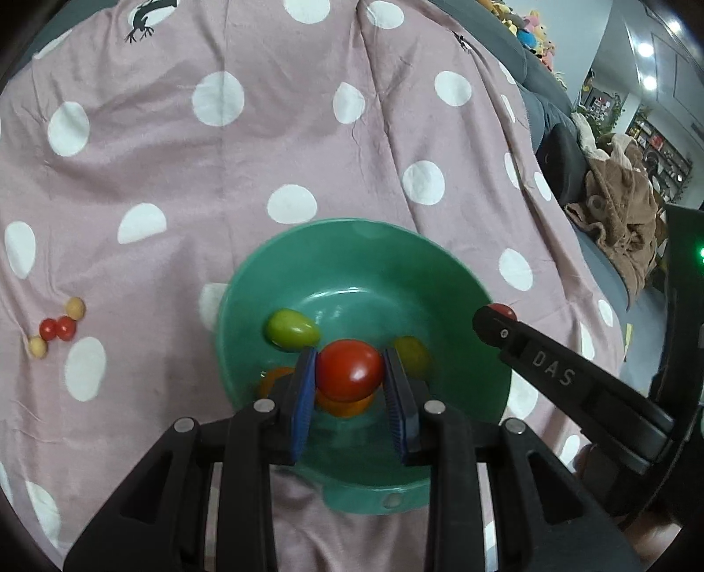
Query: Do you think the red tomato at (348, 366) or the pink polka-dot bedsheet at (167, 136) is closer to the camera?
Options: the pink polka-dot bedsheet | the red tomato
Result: the red tomato
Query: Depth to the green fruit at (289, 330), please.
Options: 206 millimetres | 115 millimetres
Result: 206 millimetres
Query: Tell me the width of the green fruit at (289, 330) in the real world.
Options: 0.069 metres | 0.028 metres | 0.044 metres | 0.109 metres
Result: 0.044 metres
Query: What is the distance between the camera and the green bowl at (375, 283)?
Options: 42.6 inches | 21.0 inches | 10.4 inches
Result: 10.4 inches
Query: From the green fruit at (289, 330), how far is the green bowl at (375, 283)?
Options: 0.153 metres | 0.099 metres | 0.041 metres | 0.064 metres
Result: 0.099 metres
